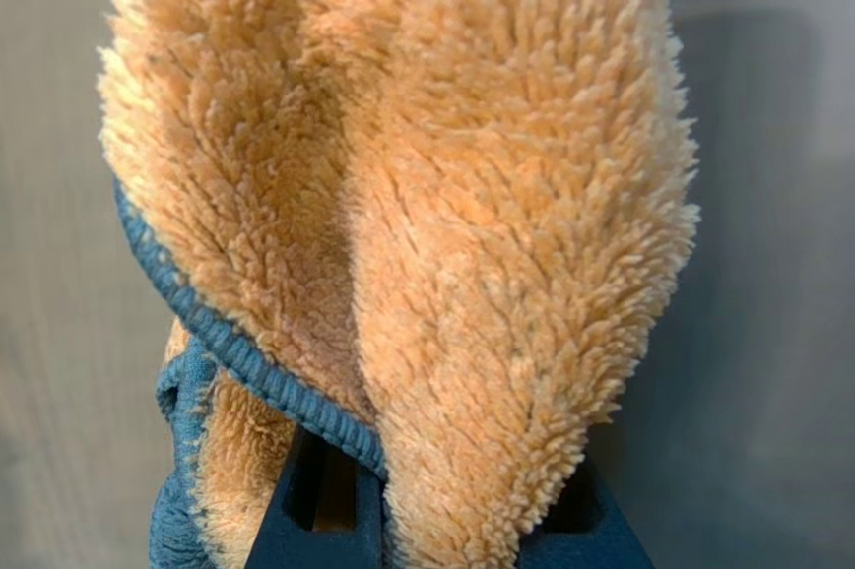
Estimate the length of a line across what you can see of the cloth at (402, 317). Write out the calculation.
Physical span ≈ 5.4 cm
Edges: (179, 317), (658, 317)
Apparent span = 658 - 179 = 479 px
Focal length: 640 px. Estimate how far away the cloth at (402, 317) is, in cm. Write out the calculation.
Distance = focal length * physical span / apparent span = 640 * 5.4 / 479 = 7.2 cm
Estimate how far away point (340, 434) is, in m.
0.08
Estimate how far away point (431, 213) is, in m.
0.07
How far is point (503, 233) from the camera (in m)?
0.06
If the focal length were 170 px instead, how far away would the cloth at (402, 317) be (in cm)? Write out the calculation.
Distance = focal length * physical span / apparent span = 170 * 5.4 / 479 = 1.9 cm
